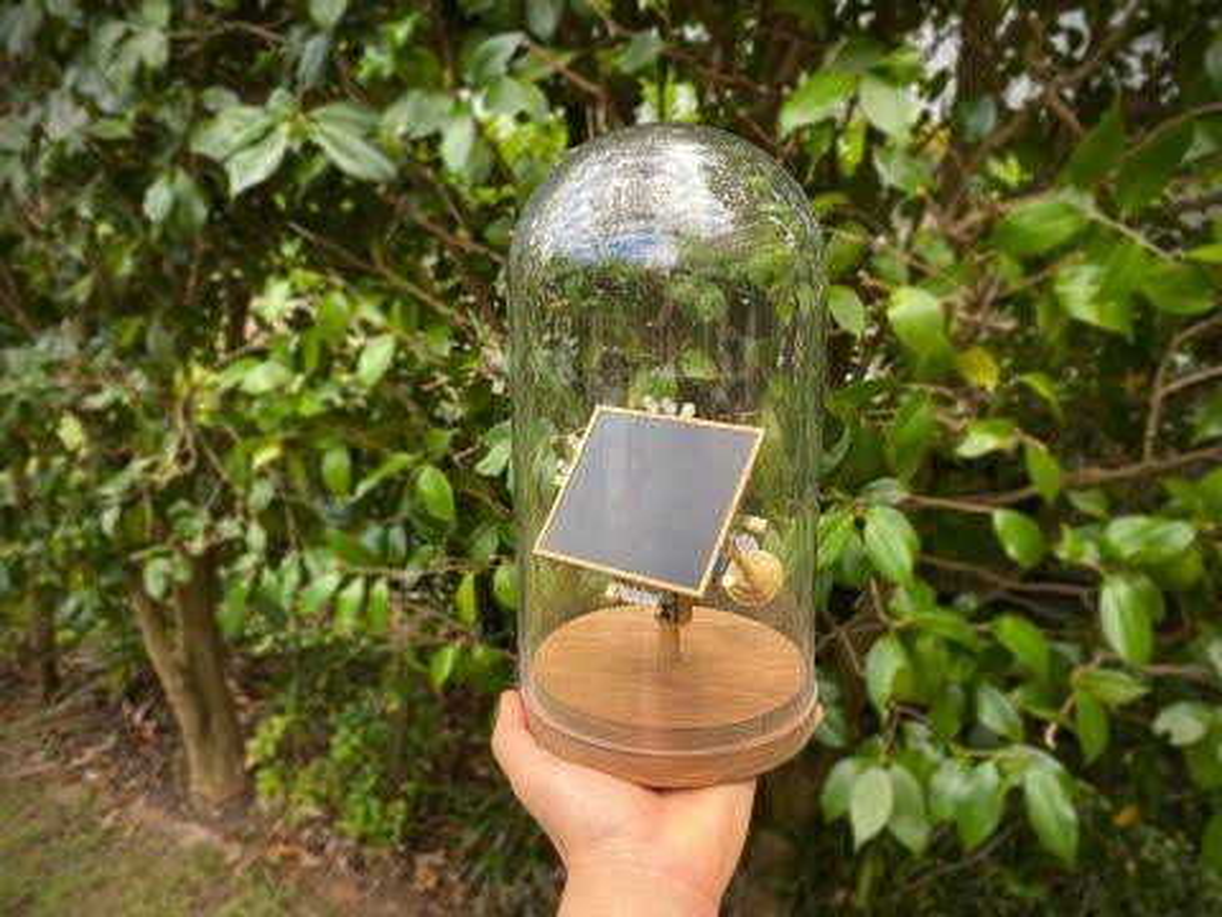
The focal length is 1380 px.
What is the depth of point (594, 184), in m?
0.564
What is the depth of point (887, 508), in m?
0.575
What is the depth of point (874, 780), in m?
0.658
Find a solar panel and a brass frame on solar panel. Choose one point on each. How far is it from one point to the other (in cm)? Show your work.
Solar panel: at (650, 497), depth: about 48.5 cm
Brass frame on solar panel: at (721, 523), depth: about 46.1 cm
Offset across the image: about 2.4 cm
Depth offset = 48.5 - 46.1 = 2.4 cm
Distance = sqrt(offset across the image^2 + depth offset^2) = sqrt(2.4^2 + 2.4^2) = 3.4 cm
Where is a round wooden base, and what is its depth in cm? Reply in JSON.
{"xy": [670, 701], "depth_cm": 49.4}
